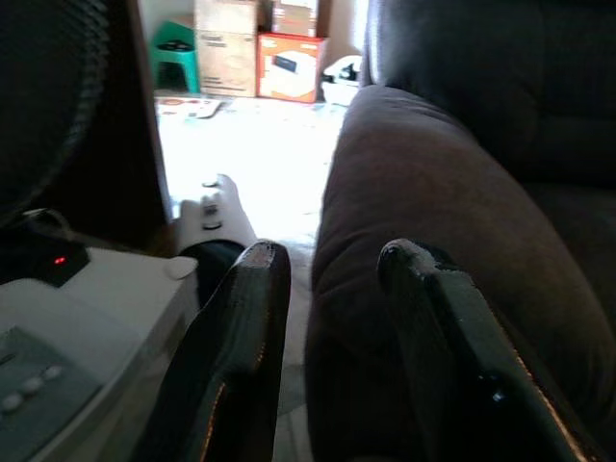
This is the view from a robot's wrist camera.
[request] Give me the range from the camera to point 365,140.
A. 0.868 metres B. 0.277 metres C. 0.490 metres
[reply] C.
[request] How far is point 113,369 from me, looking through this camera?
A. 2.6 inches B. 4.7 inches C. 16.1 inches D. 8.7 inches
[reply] C.
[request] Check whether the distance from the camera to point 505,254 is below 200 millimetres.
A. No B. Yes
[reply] A.
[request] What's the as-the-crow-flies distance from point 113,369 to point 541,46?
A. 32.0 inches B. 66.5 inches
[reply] A.
